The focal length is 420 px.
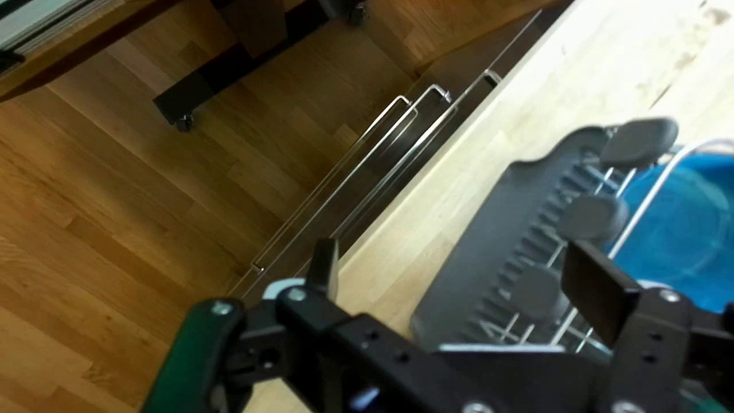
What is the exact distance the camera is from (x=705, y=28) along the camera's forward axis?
15.19 inches

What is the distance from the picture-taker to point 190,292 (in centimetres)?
127.4

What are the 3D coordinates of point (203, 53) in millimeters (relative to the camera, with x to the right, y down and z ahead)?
(-461, -428, 1162)

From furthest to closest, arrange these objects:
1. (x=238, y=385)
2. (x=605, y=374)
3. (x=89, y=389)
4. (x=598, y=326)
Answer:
(x=89, y=389)
(x=598, y=326)
(x=238, y=385)
(x=605, y=374)

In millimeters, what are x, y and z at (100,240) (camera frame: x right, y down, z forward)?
(-774, 92, 1206)

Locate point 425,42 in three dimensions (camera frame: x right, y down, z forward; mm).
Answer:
(163, -493, 1249)

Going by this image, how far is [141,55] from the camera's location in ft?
3.741

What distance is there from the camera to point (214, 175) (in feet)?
4.003

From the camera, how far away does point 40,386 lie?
1249 mm

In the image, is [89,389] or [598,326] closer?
[598,326]

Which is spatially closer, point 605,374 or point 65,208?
point 605,374

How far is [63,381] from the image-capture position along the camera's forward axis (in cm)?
125.9

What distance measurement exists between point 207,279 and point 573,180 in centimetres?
115.3

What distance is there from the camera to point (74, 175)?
1.165 m

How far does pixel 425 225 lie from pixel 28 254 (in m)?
1.292

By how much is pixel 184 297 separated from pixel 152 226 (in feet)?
0.772

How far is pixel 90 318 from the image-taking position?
124.1 cm

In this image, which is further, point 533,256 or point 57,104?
point 57,104

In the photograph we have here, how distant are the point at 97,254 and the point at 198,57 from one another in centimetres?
63.6

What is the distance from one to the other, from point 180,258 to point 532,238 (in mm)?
1131

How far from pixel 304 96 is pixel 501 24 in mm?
653

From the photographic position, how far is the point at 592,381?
8.6 centimetres

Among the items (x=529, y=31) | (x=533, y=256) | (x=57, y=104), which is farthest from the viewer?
(x=57, y=104)
